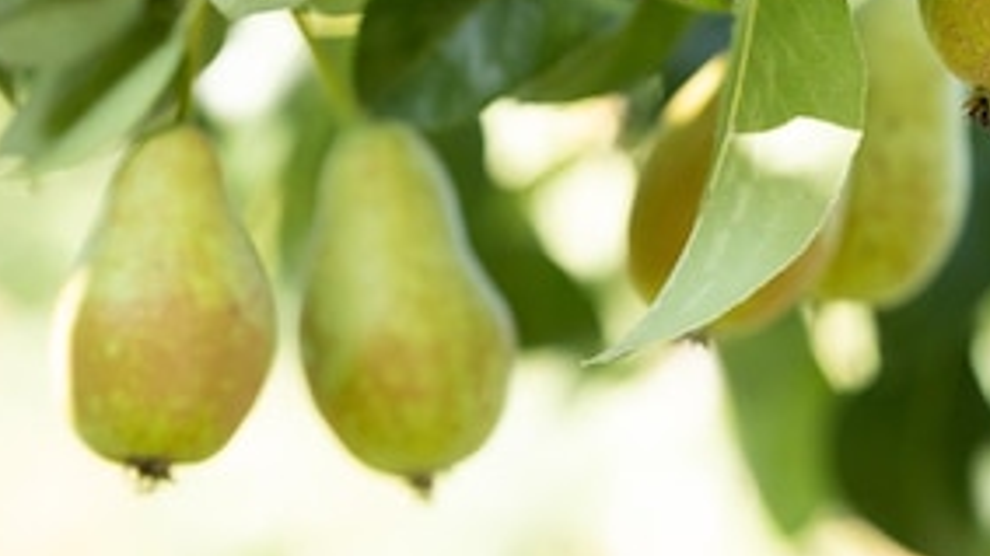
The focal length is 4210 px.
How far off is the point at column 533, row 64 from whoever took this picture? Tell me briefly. Approximately 40.7 inches.
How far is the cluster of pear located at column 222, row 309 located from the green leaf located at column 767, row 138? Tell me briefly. Straight line: 6.7 inches.
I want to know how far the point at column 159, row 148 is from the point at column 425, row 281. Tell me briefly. roughly 2.7 inches
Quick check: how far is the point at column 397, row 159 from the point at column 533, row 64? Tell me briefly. Approximately 1.6 inches.
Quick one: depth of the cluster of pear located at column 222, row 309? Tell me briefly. Roughly 37.0 inches.
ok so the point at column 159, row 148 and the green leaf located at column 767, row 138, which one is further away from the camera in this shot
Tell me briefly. The point at column 159, row 148 is farther.
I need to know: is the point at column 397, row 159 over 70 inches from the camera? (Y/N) N.
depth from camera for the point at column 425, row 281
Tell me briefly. Approximately 38.8 inches.
